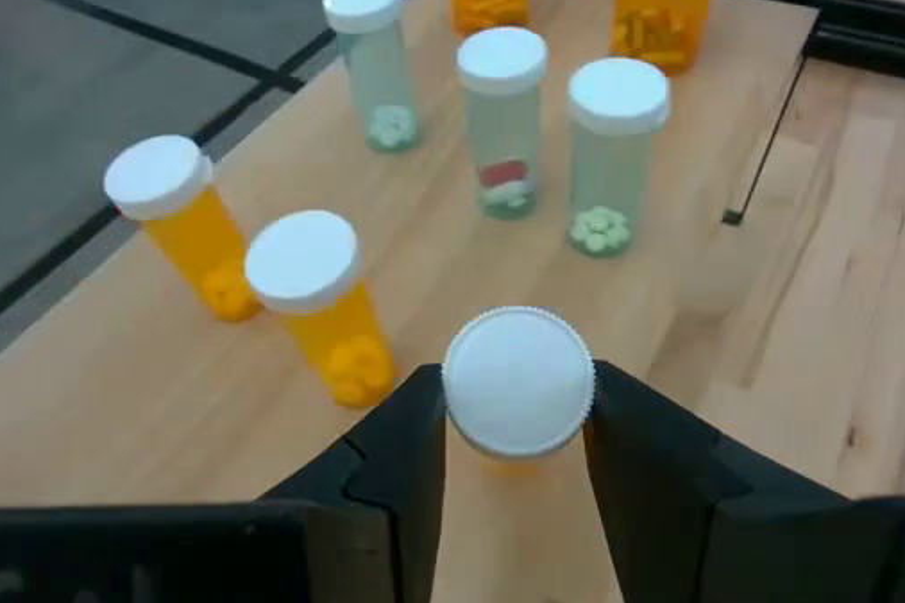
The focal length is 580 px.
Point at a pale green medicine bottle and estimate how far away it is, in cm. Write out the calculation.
Position in the image: (619, 88)
Edges: (572, 157), (651, 157)
Apparent span = 651 - 572 = 79 px
True span ≈ 2.3 cm
Distance from the camera = focal length * true span / apparent span = 580 * 2.3 / 79 = 16.9 cm
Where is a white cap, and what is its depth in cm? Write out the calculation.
Position in the image: (515, 362)
Edges: (444, 382), (594, 382)
Apparent span = 594 - 444 = 150 px
True span ≈ 2.6 cm
Distance from the camera = focal length * true span / apparent span = 580 * 2.6 / 150 = 10.1 cm
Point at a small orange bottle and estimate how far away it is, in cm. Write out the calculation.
Position in the image: (659, 18)
Edges: (614, 12), (704, 19)
Apparent span = sqrt((704 - 614)^2 + (19 - 12)^2) = 90 px
True span ≈ 3.7 cm
Distance from the camera = focal length * true span / apparent span = 580 * 3.7 / 90 = 23.8 cm
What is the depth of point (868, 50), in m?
0.461
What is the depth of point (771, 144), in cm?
42.1
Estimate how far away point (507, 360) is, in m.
0.101
